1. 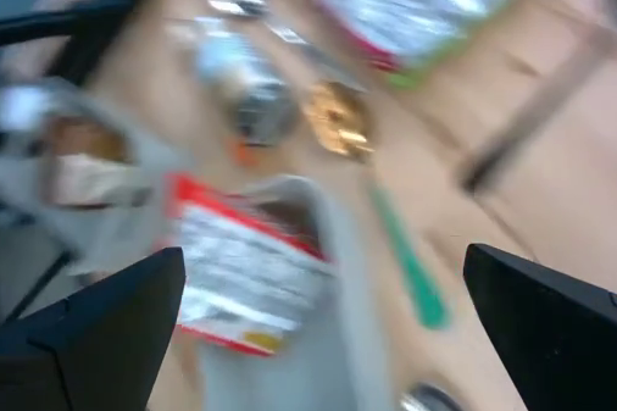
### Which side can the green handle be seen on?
right

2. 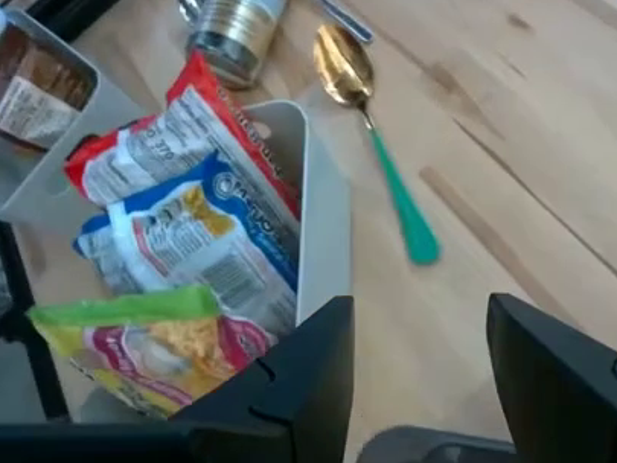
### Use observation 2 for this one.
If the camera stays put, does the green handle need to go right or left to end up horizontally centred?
left

